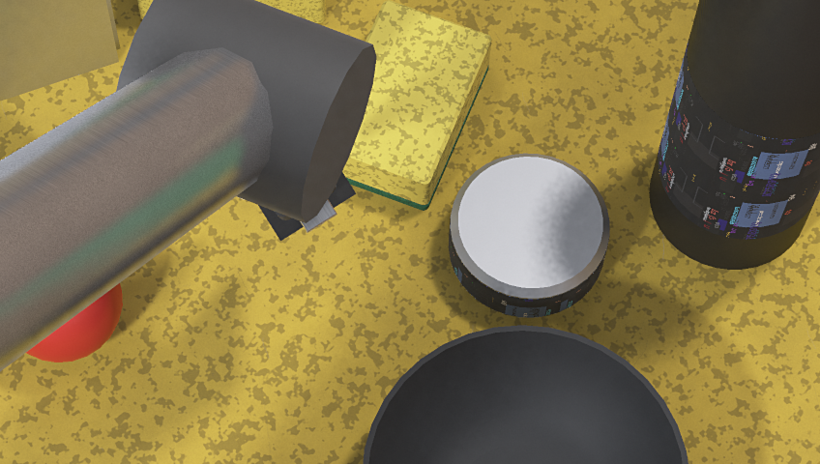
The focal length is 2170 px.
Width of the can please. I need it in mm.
84mm
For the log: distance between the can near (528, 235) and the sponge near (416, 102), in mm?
98mm
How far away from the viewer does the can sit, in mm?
1143mm
